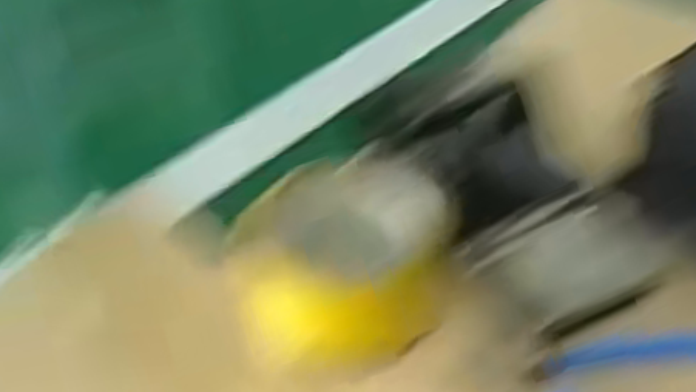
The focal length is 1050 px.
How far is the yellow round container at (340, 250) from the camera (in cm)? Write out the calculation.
Edges: (226, 262), (445, 262)
Real span ≈ 10.0 cm
Span in the image = 445 - 226 = 219 px
Distance = focal length * real span / span in the image = 1050 * 10.0 / 219 = 47.9 cm
